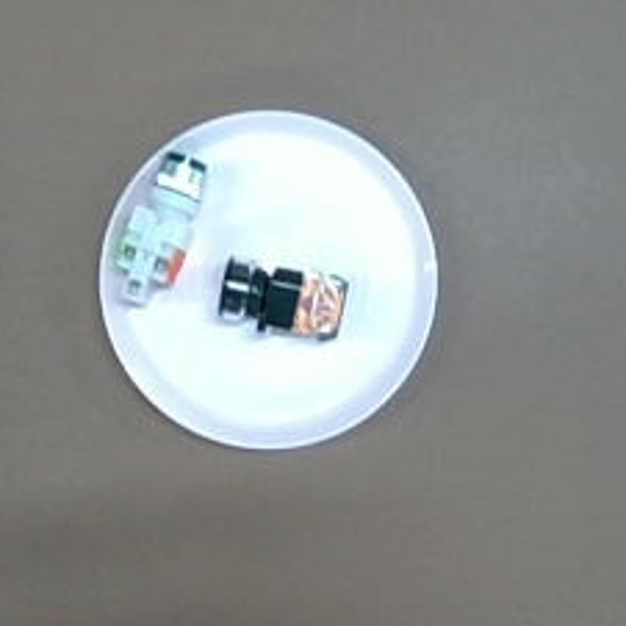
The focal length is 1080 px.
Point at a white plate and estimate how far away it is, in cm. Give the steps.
Position in the image: (300, 198)
Endpoints: (101, 279), (436, 279)
Size in the image = 436 - 101 = 335 px
Actual size ~ 18.4 cm
Distance = focal length * actual size / size in the image = 1080 * 18.4 / 335 = 59.3 cm
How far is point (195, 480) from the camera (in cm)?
60.5
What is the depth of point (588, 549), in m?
0.602
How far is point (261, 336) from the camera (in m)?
0.602
